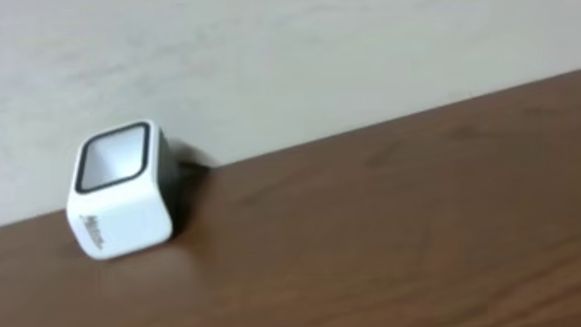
<question>Could you work out the distance between the point at 465,126 and the point at 229,20? [cm]</question>
<answer>26.0</answer>
<question>Tell me the distance from the viewpoint to the point at 47,110. [cm]</question>
<answer>62.7</answer>
<question>From the camera's point of view, is the point at 570,55 more than 100 centimetres away? Write 1 for yes and 0 for no.</question>
<answer>0</answer>
<question>In this picture, how far from the camera is the point at 415,47? [cm]</question>
<answer>55.7</answer>
<question>The point at 449,57 and the point at 570,55: distance? [cm]</question>
<answer>13.2</answer>
<question>does the point at 146,126 exceed 40 centimetres in distance from the camera
Write 1 for yes and 0 for no.</question>
<answer>1</answer>
<question>what is distance of the point at 229,20 to the camera
[cm]</question>
<answer>56.5</answer>
<question>I'm wondering how far the point at 47,110 is from the point at 146,126. [cm]</question>
<answer>13.5</answer>
